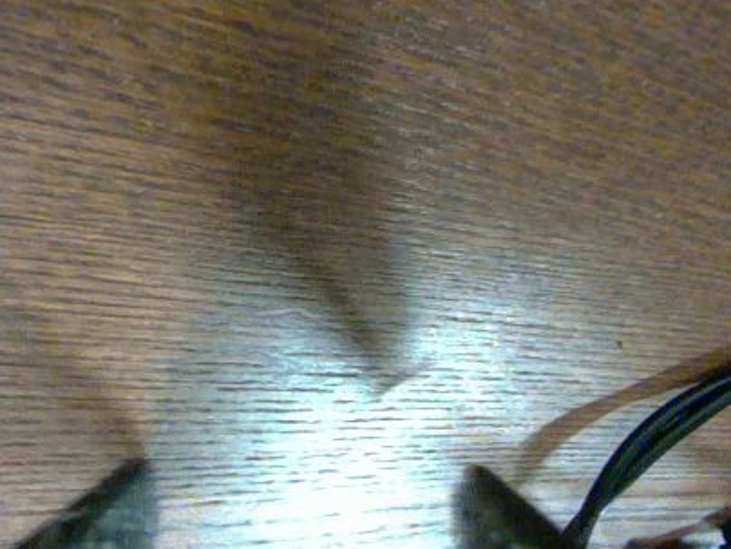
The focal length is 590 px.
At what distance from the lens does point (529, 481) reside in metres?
0.133

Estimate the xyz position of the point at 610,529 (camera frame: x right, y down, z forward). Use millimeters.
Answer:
(63, 66, 154)

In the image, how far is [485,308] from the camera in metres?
0.104

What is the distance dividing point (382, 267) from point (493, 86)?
31mm

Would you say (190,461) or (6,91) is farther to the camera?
(190,461)

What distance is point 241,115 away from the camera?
0.246 ft

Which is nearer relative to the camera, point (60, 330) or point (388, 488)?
point (60, 330)

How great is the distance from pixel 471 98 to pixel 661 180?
0.041 meters

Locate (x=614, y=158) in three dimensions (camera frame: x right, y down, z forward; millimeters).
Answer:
(40, -19, 98)

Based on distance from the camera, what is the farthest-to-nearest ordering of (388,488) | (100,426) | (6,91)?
(388,488), (100,426), (6,91)

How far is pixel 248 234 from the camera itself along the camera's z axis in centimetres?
8.3

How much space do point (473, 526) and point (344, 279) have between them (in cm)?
4.3

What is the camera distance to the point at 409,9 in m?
0.076

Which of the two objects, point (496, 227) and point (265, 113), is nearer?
point (265, 113)

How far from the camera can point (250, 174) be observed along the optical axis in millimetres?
79

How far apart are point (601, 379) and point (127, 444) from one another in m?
0.093

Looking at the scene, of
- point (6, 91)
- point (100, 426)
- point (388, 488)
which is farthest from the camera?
point (388, 488)

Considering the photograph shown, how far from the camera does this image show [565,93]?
9.0 centimetres

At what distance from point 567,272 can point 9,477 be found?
0.325ft

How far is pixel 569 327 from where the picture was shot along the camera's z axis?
113mm

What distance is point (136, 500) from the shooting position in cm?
7.9

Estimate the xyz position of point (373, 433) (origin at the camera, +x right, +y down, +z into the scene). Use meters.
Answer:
(0.001, 0.030, 0.110)
